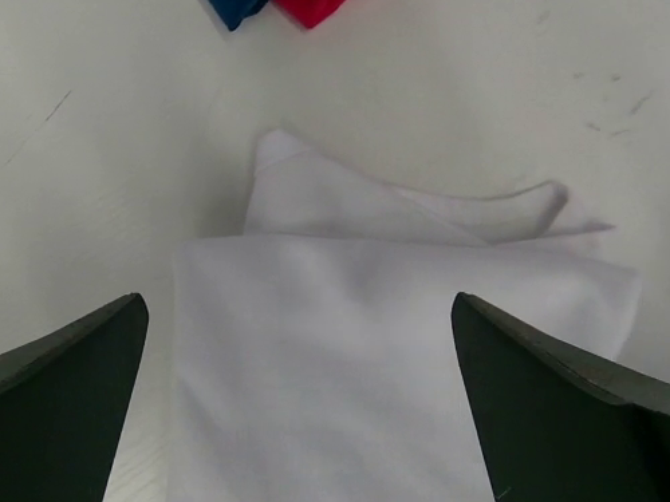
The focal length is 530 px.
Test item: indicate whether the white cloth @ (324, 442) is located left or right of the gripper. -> Right
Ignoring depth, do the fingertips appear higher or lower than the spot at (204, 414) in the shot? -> Higher
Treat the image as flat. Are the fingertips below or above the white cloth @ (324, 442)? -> Above
